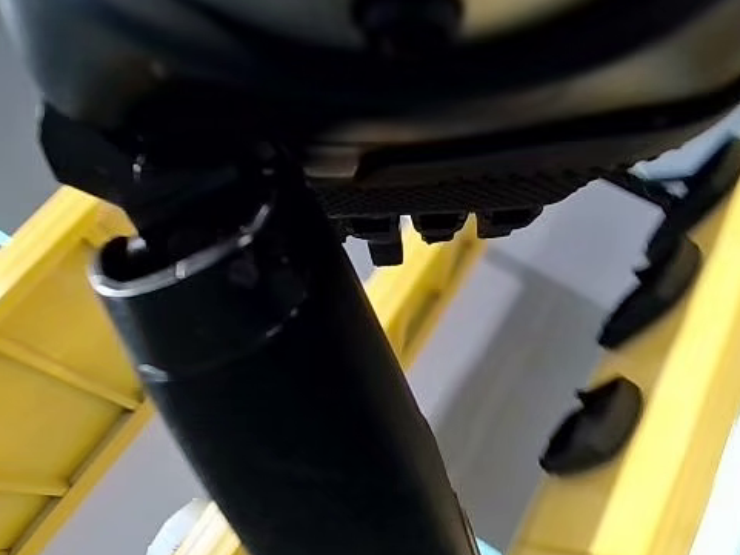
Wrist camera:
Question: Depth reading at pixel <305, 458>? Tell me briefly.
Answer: 2.6 inches or so.

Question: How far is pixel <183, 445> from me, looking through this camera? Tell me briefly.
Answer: Somewhere near 2.6 inches.

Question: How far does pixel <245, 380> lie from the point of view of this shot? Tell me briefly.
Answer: Around 2.4 inches.

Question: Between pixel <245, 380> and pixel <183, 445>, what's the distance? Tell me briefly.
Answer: 0.6 inches

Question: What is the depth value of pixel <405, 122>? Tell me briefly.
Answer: Depth: 2.3 inches.

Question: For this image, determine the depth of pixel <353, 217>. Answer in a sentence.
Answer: It's 3.3 inches away.

